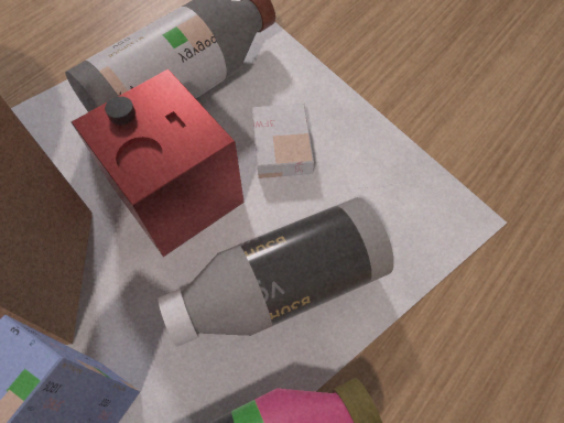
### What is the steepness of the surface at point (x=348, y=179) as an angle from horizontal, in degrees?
0

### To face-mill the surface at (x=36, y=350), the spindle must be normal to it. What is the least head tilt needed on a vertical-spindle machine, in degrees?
1

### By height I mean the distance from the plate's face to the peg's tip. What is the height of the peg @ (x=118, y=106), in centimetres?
0.7

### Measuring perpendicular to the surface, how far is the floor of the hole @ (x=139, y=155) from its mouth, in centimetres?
0.4

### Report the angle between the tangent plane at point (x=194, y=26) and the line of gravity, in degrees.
71

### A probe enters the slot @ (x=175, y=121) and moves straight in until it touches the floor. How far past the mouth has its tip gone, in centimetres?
0.3

